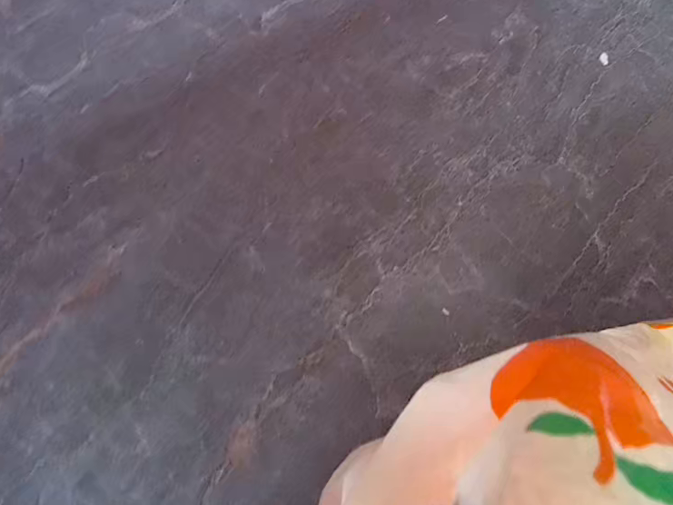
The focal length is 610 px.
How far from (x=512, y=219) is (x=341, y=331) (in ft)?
0.337

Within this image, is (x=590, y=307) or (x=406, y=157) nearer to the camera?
(x=590, y=307)

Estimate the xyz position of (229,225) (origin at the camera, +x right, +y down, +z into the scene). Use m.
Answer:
(-0.050, -0.014, 0.323)

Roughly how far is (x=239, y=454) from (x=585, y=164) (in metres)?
0.221

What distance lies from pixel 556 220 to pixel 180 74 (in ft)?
0.706

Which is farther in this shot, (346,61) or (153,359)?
(346,61)

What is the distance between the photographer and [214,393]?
0.303 metres

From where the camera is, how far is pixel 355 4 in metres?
0.351

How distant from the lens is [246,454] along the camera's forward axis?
0.296 metres

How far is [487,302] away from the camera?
0.996 ft

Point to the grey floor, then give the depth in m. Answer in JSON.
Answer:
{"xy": [244, 129], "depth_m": 0.335}

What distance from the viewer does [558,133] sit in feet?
1.061

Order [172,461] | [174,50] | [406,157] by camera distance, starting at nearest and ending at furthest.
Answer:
1. [172,461]
2. [406,157]
3. [174,50]

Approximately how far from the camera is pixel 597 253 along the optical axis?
0.306 metres

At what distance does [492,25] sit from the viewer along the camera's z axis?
1.122 feet

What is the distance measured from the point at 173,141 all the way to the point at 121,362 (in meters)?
0.105

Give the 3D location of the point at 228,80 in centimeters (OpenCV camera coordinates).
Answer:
(-5.5, -8.8, 34.3)

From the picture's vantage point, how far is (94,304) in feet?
1.042
